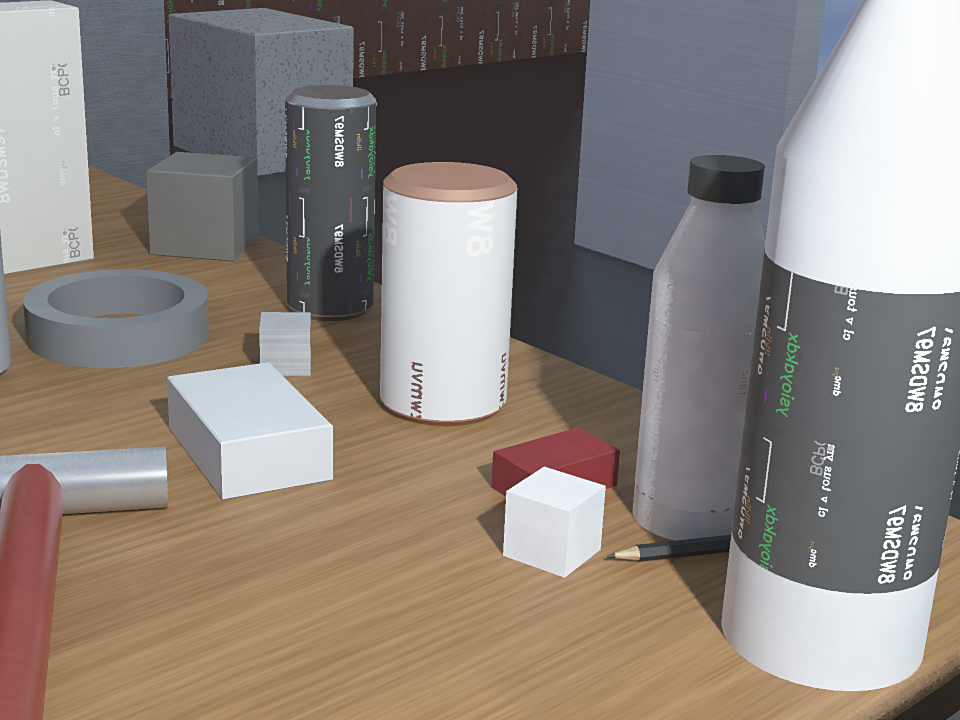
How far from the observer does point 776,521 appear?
19.60 inches

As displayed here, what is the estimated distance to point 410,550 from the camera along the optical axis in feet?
1.94

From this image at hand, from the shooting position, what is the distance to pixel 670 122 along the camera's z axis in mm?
3006

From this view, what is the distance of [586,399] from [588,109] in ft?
8.19

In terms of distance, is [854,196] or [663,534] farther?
[663,534]

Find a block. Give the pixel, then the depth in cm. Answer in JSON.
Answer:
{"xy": [553, 521], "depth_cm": 57.0}

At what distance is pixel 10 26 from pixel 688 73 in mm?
2233

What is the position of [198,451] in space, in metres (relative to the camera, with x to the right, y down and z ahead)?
(-0.130, 0.042, 0.652)

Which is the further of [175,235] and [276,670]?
[175,235]

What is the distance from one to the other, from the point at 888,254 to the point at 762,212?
8.144ft

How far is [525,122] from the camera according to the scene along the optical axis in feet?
15.13

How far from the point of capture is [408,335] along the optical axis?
697 millimetres

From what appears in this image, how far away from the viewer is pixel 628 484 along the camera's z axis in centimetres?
65.9

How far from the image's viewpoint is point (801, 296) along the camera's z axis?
18.48 inches

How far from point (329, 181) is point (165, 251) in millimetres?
193

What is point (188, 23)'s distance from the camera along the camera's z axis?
3879 millimetres

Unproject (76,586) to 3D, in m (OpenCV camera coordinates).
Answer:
(-0.158, 0.089, 0.553)

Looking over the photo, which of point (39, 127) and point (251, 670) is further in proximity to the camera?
point (39, 127)
